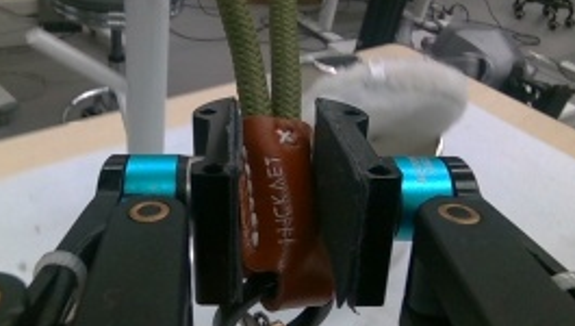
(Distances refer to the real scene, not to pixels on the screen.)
point <103, 51>–point <179, 298> distance ... 79.9 inches
point <176, 251>–point <304, 74> distance ... 10.9 inches
point <502, 298>–point <267, 255> distance ... 1.8 inches
farthest of point <304, 74> and point <267, 255> ... point <304, 74>
point <176, 251> depth (from camera) ... 2.5 inches
